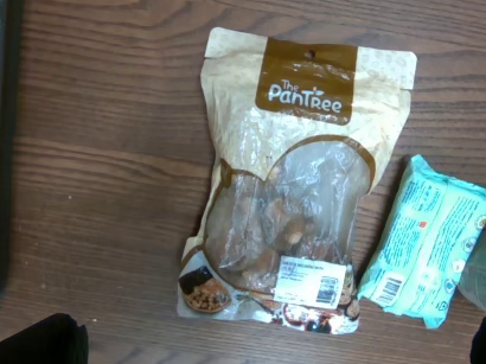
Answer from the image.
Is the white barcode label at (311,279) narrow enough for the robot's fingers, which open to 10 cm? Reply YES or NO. YES.
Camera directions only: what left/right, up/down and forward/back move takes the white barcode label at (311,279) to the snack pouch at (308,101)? Left 0.3 cm; up 12.9 cm; back 0.9 cm.
